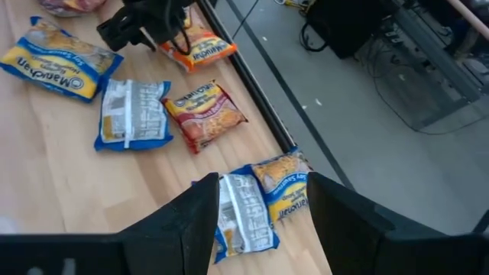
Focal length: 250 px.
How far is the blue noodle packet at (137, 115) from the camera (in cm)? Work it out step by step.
Physical span ≈ 10.0 cm
Edges: (100, 115), (166, 115)
Apparent span = 166 - 100 = 66 px
Distance = focal length * physical span / apparent span = 250 * 10.0 / 66 = 37.9 cm
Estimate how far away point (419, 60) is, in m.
2.498
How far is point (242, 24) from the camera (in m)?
2.127
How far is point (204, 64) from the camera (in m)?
0.525
